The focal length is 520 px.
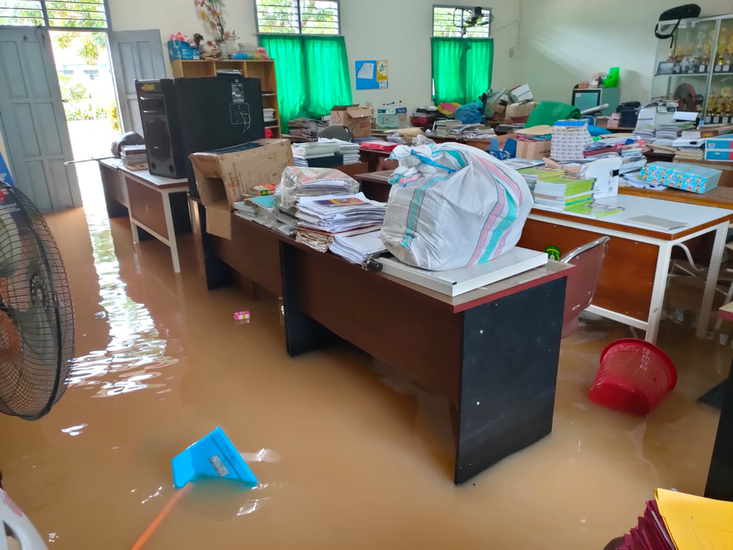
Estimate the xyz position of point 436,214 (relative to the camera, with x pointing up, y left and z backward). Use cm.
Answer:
(17, -19, -143)

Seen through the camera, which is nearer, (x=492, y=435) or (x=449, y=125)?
(x=492, y=435)

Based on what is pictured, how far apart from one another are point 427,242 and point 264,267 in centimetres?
133

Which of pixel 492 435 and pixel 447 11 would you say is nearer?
pixel 492 435

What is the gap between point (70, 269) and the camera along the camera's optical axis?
12.6 feet

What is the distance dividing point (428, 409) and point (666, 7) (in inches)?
276

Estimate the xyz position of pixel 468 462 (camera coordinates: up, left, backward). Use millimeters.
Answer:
(-600, -326, -1647)

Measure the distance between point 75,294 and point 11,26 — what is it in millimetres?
3630

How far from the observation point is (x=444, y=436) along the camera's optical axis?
1905 millimetres

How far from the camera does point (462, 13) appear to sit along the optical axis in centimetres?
796

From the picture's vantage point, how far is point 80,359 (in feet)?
8.26

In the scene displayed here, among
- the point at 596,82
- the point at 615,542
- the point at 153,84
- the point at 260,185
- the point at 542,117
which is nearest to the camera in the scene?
the point at 615,542

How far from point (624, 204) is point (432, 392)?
147 centimetres

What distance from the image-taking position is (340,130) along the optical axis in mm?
4477

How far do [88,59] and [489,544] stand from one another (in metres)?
8.26

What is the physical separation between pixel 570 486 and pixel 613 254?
3.45 feet

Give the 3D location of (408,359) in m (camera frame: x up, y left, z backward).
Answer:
(-0.30, -0.15, -1.81)

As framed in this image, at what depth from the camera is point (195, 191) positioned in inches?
123

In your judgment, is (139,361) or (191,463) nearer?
(191,463)

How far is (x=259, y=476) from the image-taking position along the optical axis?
1717 millimetres

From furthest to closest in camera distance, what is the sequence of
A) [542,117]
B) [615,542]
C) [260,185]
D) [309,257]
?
[542,117]
[260,185]
[309,257]
[615,542]

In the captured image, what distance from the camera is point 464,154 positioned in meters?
1.47

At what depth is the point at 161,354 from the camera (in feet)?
8.38
